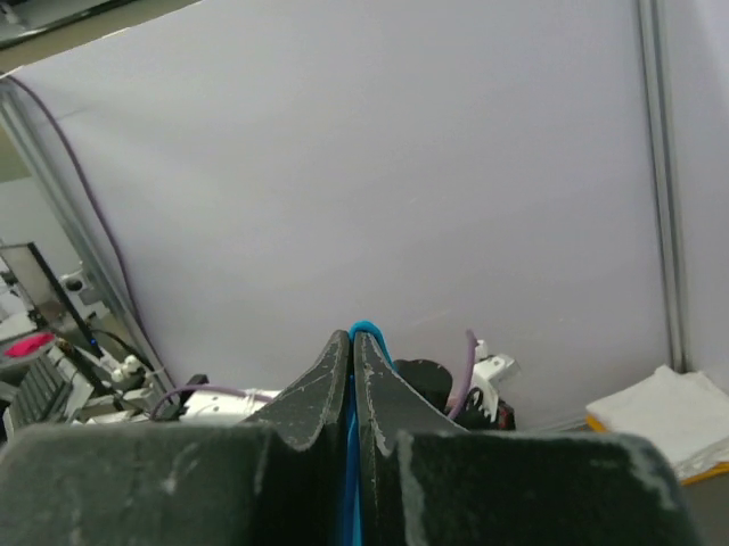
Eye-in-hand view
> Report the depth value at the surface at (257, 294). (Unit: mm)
843 millimeters
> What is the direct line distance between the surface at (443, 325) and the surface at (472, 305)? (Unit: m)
0.069 meters
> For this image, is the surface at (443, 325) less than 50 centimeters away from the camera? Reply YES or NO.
NO
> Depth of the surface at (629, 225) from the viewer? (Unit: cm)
81.4 centimeters
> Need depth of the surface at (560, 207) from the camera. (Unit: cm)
80.2 centimeters
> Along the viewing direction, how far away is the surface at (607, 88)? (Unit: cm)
72.6 centimeters
